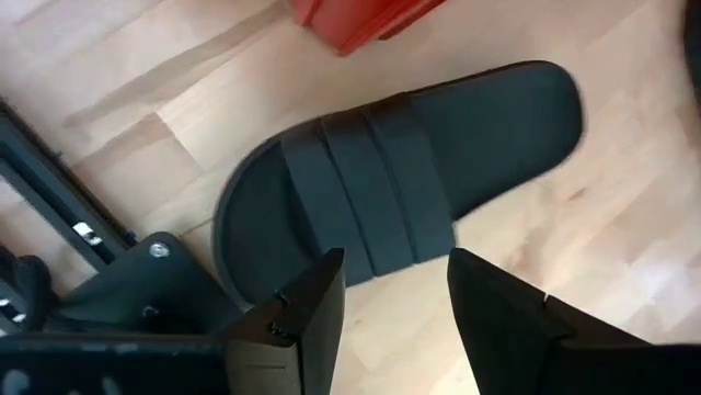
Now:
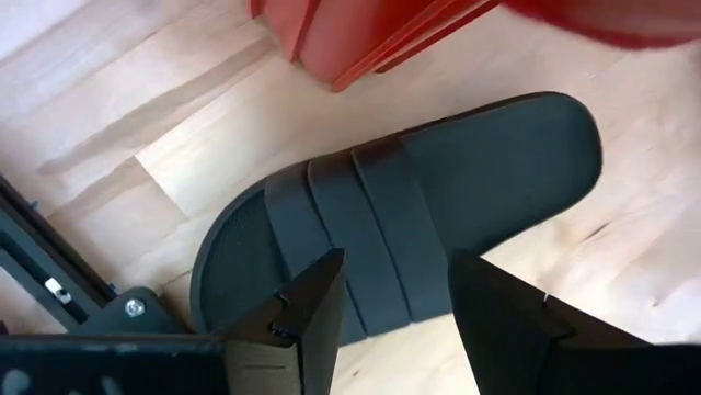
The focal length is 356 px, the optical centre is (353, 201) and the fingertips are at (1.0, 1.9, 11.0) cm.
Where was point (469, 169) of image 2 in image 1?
[467, 128]
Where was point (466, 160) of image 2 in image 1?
[464, 120]
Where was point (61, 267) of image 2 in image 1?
[90, 212]
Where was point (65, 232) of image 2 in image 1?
[88, 181]
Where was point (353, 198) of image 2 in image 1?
[366, 148]
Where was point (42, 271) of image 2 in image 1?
[73, 215]
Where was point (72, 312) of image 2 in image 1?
[100, 253]
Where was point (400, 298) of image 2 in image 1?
[406, 238]
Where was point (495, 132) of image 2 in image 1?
[491, 94]
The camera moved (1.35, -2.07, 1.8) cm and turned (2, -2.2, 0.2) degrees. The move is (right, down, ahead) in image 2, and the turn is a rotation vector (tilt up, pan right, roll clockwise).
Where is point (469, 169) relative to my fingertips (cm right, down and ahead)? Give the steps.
In image 1: (467, 128)
Lens distortion: small
With the camera's turn undone = (467, 128) rotated by (-2, 2.2, -0.2) degrees = (481, 140)
Shift in y = 140 - 169 = -29 px
Pixels from centre = 140 - 201 = -61 px
Depth = (focal length · move down - pixels from centre · move ahead) / shift = (356 · (-2.07) - (-61) · 1.8) / (-29) = (-736.92 - (-109.8)) / (-29) = -627.12 / (-29) = 21.6 cm
Right of the camera = (x - centre x) · depth / focal length = (469 - 353) · 21.6 / 356 = 7.0 cm
Down from the camera = (y - centre y) · depth / focal length = (169 - 201) · 21.6 / 356 = -1.9 cm
From the fingertips = (right, down, depth) - fingertips = (7.0, -1.9, 21.6) - (1.0, 1.9, 11.0) = (6.0, -3.8, 10.6) cm
Between the fingers? no
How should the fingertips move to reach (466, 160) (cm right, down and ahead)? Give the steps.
In image 1: (464, 120)
Lens distortion: small
With the camera's turn undone = (464, 120) rotated by (-2, 2.2, -0.2) degrees = (478, 132)
Shift in y = 132 - 160 = -28 px
Pixels from centre = 132 - 201 = -69 px
Depth = (focal length · move down - pixels from centre · move ahead) / shift = (356 · (-2.07) - (-69) · 1.8) / (-28) = (-736.92 - (-124.2)) / (-28) = -612.72 / (-28) = 21.9 cm
Right of the camera = (x - centre x) · depth / focal length = (466 - 353) · 21.9 / 356 = 7.0 cm
Down from the camera = (y - centre y) · depth / focal length = (160 - 201) · 21.9 / 356 = -2.5 cm
From the fingertips = (right, down, depth) - fingertips = (7.0, -2.5, 21.9) - (1.0, 1.9, 11.0) = (6.0, -4.4, 10.9) cm
Between the fingers? no
